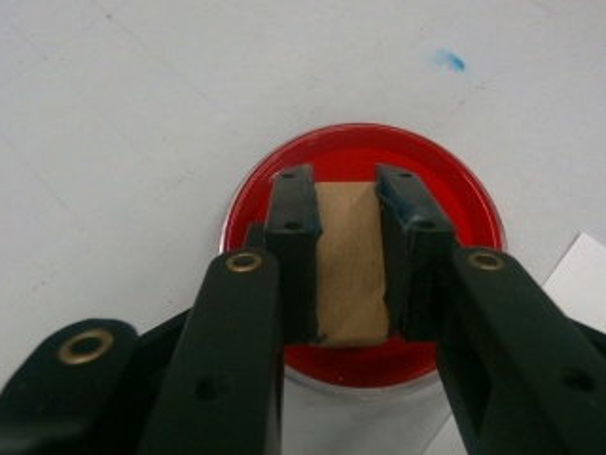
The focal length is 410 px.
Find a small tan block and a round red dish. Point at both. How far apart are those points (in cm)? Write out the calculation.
Small tan block: pixel (351, 258), depth ≈ 9.4 cm
Round red dish: pixel (478, 201), depth ≈ 11.5 cm
Gap in the image plane ≈ 4.0 cm
Depth gap = 11.5 - 9.4 = 2.1 cm
Total distance = sqrt(gap in the image plane^2 + depth gap^2) = sqrt(4.0^2 + 2.1^2) = 4.5 cm
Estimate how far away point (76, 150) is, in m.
0.144
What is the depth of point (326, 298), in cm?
9.1
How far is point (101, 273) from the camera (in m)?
0.127
